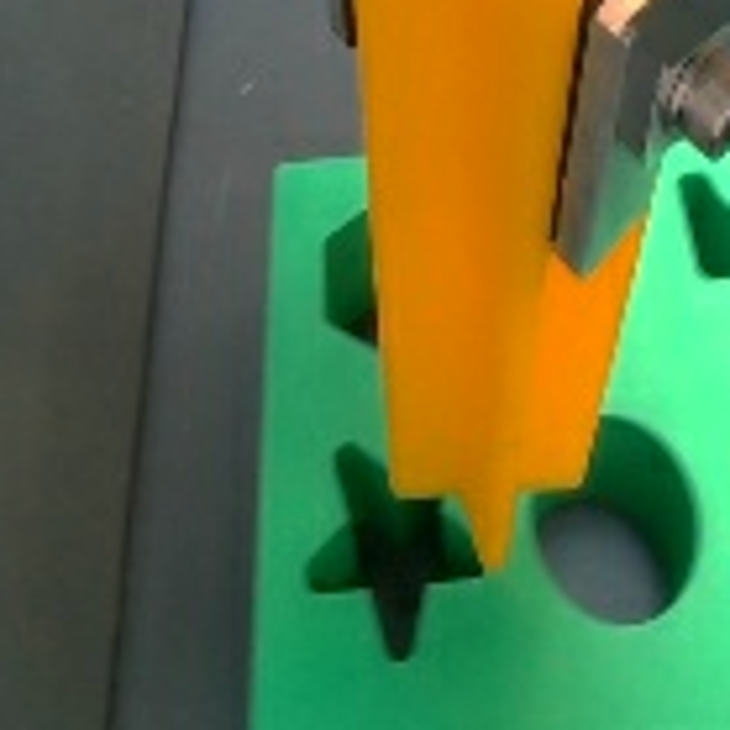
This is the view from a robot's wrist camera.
Q1. Please report the distance between the lens and the surface at [517, 380]. Answer in inches. Tell me briefly.
A1. Roughly 7.1 inches.

Q2. Which of the surface at [18, 23] and the surface at [569, 596] is the camera farther from? Answer in a sentence.
A2. I think the surface at [18, 23].

Q3. What is the direct line distance between the surface at [659, 496] and the surface at [569, 596]? Answer in inches. Answer in a sentence.
A3. It comes to 1.6 inches.

Q4. Please report the distance between the lens and the surface at [170, 580]. Answer in inches. Answer in a sentence.
A4. That's 12.5 inches.

Q5. Need depth of the surface at [286, 186] from the camera. Answer in inches. Tell me briefly.
A5. About 12.6 inches.

Q6. In the actual world, the surface at [170, 580] is how far from the surface at [265, 438]? Answer in inches. Answer in a sentence.
A6. I'd say 2.7 inches.

Q7. Camera distance of the surface at [265, 438]? Answer in inches. Tell me briefly.
A7. Estimated at 11.0 inches.

